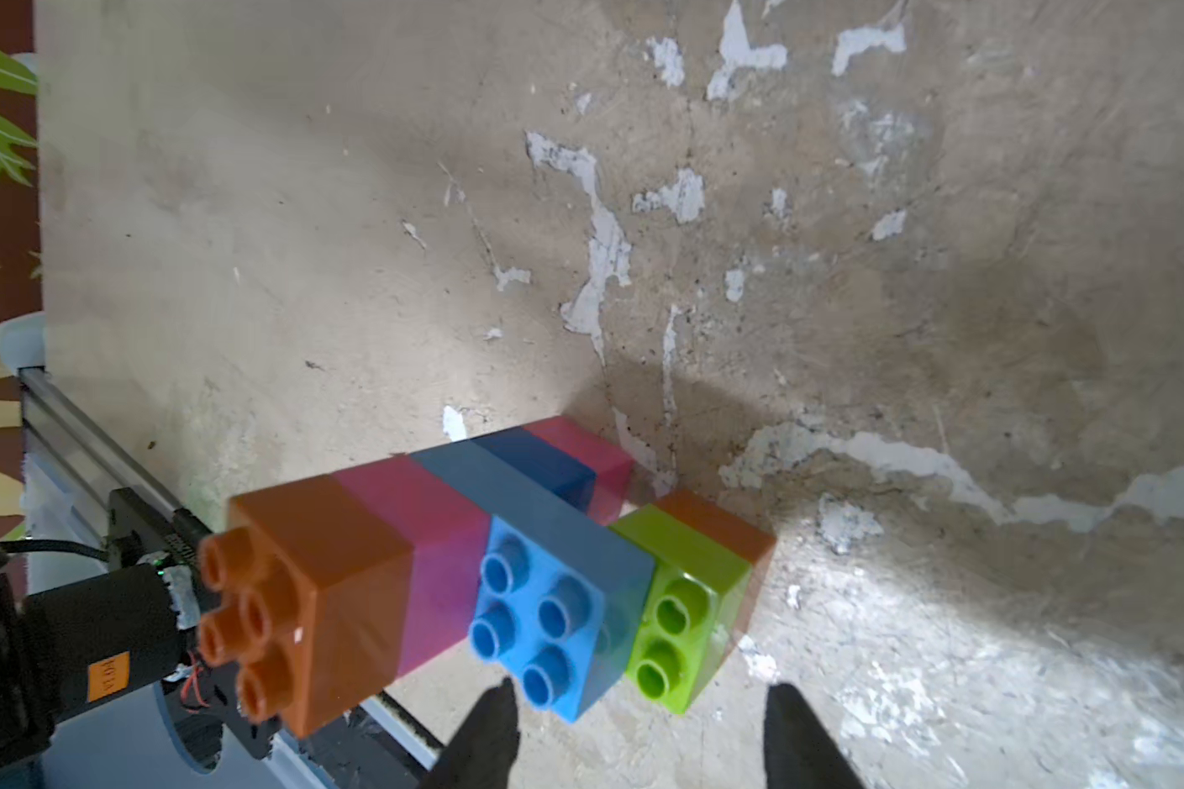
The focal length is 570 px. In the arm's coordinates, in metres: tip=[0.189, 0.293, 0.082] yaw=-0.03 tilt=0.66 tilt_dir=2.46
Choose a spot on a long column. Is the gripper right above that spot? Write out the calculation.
Long column: at (400, 560)
Going straight down, the gripper lands at: (723, 628)
Error right in the picture: about -0.046 m
Error up in the picture: about 0.021 m
Picture right, in the arm's axes = (cos(yaw), sin(yaw)) = (cos(-0.03), sin(-0.03)) = (1.000, -0.030)
Picture up, in the arm's axes = (-sin(yaw), cos(yaw)) = (0.030, 1.000)
Move = error right * picture right + error up * picture up = -0.046 * (1.000, -0.030) + 0.021 * (0.030, 1.000) = (-0.045, 0.022) m
New position = tip + move = (0.189, 0.293) + (-0.045, 0.022) = (0.144, 0.315) m
Length of the move = sqrt((-0.045)^2 + 0.022^2) = 0.050 m
Lined up (within 0.02 m)? 0.050 >= 0.02, so no
